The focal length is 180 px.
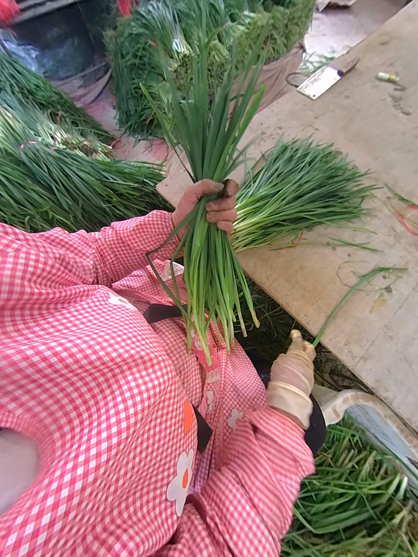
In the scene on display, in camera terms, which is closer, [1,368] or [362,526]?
[1,368]

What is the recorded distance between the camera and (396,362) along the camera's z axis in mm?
387

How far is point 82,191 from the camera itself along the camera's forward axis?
1.861 feet

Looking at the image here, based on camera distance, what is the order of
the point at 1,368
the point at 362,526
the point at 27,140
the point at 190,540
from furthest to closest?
the point at 27,140, the point at 362,526, the point at 190,540, the point at 1,368

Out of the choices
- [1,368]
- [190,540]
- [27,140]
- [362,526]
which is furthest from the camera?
[27,140]

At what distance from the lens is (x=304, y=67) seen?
4.265 feet

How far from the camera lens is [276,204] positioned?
430 millimetres

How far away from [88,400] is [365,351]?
0.519 meters

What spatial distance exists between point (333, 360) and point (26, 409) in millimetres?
909

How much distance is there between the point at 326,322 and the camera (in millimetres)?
417

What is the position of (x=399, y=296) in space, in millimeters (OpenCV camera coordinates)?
(464, 43, 431)

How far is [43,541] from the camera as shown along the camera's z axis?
9.2cm

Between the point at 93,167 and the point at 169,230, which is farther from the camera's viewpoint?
the point at 93,167

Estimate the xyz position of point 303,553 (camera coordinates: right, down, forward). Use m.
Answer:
(0.201, 0.588, 0.378)

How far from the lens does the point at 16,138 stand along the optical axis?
548 millimetres

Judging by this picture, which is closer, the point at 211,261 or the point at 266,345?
the point at 211,261

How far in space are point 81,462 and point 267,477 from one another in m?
0.218

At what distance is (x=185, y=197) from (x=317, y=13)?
2.576 metres

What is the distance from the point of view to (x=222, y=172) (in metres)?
0.256

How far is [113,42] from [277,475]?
6.066ft

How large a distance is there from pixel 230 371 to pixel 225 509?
19.6cm

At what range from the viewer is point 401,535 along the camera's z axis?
36.1cm

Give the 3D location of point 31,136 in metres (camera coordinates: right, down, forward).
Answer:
(-0.556, -0.446, 0.556)
